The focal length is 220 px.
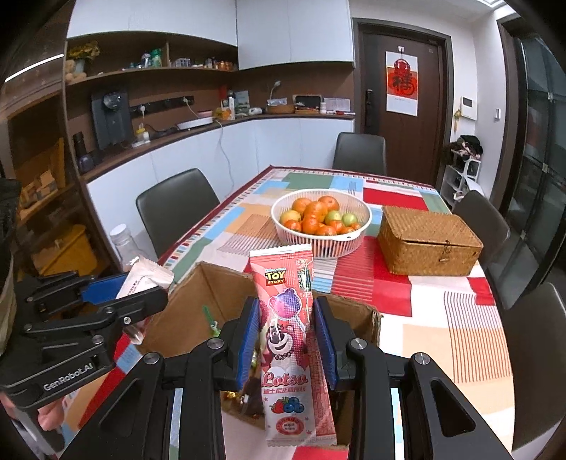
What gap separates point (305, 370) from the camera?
9.6cm

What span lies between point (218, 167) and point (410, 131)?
187.7cm

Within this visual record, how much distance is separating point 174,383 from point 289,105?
2.080 m

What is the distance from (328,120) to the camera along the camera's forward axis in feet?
5.214

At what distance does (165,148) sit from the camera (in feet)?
3.174

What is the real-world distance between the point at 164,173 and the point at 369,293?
3.706 ft

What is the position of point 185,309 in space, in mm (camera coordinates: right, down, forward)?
(-132, 87, 256)

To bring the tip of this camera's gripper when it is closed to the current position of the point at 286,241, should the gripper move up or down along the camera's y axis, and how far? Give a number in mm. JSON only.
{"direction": "up", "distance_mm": 42}

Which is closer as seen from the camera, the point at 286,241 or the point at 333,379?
the point at 333,379

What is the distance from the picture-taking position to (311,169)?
106.6 cm

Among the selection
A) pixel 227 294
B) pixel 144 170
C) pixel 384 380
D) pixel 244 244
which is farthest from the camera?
pixel 144 170

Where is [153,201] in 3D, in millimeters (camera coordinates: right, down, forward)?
(-522, -165, 735)

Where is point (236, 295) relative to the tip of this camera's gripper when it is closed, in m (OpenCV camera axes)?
(-0.069, 0.035, 0.159)

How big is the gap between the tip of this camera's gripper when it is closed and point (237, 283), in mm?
152

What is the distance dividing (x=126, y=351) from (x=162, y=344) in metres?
0.198

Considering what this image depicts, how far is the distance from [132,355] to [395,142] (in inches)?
97.36

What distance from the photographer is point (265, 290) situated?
4.58 inches

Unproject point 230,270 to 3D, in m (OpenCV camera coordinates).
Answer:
(-0.069, 0.033, 0.264)

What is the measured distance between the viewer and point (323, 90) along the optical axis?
1.647m

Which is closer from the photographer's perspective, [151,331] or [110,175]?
[151,331]

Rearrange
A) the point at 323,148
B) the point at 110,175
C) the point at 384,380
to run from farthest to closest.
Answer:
1. the point at 323,148
2. the point at 110,175
3. the point at 384,380

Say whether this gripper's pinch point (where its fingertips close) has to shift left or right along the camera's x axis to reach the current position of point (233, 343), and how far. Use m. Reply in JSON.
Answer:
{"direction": "left", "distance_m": 0.021}

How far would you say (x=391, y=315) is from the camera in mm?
360

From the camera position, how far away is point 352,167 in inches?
57.05

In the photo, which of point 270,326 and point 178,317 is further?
point 178,317

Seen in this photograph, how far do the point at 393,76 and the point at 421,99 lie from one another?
1.201 ft

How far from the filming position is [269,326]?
0.351 ft
